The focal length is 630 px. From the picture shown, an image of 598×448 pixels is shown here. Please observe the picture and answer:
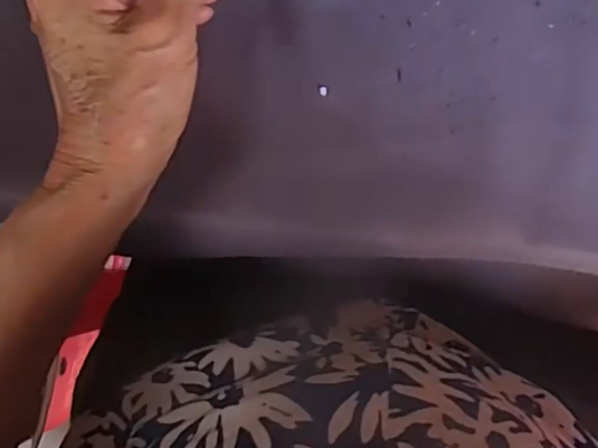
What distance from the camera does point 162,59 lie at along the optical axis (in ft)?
0.802

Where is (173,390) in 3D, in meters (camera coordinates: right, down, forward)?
(-0.064, 0.085, 0.327)

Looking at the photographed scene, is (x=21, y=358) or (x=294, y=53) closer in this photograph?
(x=21, y=358)

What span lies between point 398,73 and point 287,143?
0.064 metres

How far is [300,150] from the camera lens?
299mm

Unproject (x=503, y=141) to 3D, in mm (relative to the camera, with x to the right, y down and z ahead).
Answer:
(97, -40, 298)

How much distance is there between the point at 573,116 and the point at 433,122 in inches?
2.66

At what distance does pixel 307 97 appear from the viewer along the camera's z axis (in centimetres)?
30.0

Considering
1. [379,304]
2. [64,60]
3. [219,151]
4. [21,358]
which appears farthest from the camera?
[379,304]

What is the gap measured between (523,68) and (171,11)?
169 mm

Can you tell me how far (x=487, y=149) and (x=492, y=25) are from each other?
0.204ft

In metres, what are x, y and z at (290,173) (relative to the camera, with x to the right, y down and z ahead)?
(-0.004, -0.024, 0.298)

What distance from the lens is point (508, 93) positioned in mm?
300

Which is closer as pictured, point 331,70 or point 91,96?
point 91,96

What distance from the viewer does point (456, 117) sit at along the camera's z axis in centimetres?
29.9

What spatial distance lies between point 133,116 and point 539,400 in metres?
0.248

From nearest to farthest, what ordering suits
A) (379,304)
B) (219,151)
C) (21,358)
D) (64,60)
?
(64,60)
(21,358)
(219,151)
(379,304)

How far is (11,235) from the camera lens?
25.0cm

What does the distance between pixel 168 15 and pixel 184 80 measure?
2.6 cm

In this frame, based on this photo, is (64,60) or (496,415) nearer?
(64,60)

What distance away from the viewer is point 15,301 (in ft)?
0.837

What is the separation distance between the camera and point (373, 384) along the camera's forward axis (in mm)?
286

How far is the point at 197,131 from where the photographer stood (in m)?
0.294
